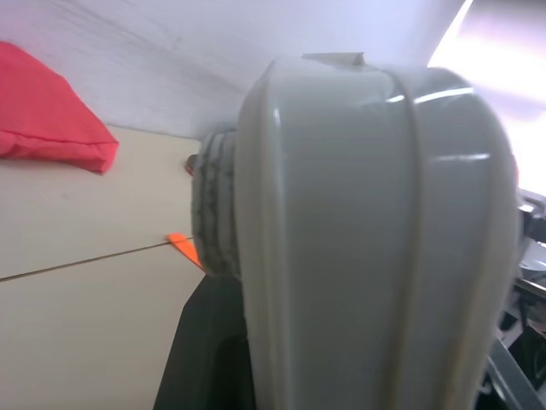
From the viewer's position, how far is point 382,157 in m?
0.05

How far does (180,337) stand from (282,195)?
0.110 feet

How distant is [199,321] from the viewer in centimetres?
6.3

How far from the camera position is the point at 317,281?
0.167 feet

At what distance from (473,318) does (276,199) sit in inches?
1.40

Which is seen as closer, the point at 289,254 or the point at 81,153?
the point at 289,254

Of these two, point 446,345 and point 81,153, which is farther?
point 81,153

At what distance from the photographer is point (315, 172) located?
51 mm

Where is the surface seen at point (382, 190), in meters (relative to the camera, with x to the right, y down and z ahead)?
(0.016, -0.002, 0.050)

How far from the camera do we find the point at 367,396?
5.5cm

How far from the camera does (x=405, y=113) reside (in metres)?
0.05

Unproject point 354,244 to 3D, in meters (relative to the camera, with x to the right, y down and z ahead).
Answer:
(0.012, 0.006, 0.050)

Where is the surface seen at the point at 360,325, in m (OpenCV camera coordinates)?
(0.013, 0.019, 0.053)

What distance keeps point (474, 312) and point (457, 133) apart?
0.03 m

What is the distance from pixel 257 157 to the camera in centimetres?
5.2

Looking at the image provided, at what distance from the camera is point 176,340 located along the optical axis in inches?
2.43

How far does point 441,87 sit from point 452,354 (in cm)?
4.3

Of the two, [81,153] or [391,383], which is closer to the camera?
[391,383]

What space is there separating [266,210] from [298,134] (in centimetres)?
1.3

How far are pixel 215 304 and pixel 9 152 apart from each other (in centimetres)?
47.1

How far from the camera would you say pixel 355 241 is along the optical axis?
5.0cm
